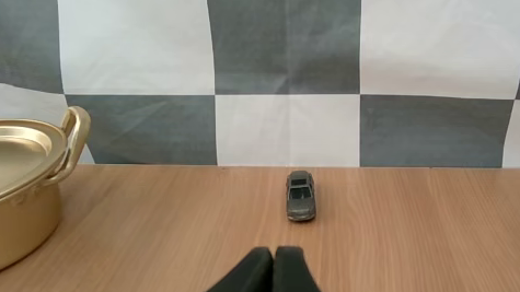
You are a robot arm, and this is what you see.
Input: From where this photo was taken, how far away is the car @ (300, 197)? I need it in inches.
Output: Approx. 14.9 inches
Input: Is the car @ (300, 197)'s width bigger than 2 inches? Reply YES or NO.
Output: NO
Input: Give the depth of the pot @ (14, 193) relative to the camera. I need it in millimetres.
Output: Approx. 307 millimetres
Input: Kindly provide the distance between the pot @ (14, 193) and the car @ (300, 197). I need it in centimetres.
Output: Approx. 21.8 centimetres
